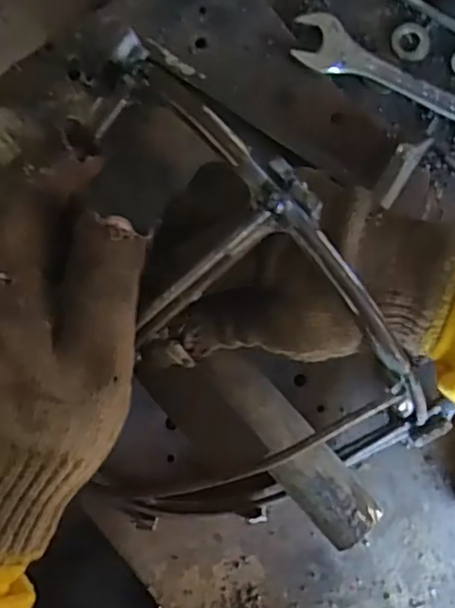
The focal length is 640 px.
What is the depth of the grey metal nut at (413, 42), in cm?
42.3
